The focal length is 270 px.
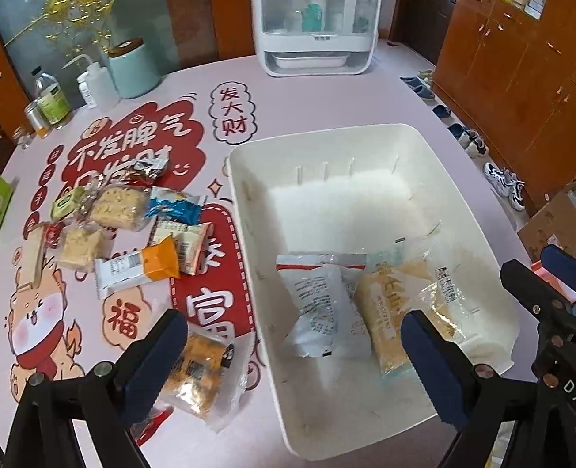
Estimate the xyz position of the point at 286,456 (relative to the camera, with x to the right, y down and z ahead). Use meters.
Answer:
(-0.002, 0.226, 0.208)

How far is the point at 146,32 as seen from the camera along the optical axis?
1.587 feet

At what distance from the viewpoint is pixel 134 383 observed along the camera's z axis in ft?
0.21

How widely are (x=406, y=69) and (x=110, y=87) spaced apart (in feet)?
7.95

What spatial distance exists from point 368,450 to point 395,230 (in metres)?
0.27

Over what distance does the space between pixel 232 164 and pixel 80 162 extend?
39.0 cm

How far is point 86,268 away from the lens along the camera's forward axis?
0.29m

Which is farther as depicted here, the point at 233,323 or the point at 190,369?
the point at 233,323

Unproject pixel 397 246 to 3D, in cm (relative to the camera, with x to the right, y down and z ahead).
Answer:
(12.9, 1.5, 30.2)

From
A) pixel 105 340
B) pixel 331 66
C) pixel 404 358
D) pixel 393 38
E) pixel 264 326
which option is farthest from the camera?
pixel 393 38

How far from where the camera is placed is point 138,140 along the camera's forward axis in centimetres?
43.4

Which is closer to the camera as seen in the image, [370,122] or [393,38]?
[370,122]

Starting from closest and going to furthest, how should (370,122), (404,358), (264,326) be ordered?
(264,326) < (404,358) < (370,122)

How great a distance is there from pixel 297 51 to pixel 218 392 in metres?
0.57

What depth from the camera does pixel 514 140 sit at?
3.891 ft

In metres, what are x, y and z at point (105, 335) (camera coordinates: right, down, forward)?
(-0.229, 0.125, 0.266)

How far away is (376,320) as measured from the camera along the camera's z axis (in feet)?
0.84

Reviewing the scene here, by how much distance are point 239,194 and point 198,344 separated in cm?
15.7

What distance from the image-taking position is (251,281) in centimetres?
21.3

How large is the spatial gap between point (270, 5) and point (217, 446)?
0.67m

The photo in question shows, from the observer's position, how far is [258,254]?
1.028ft

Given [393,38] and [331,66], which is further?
[393,38]

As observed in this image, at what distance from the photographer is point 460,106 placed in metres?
1.56
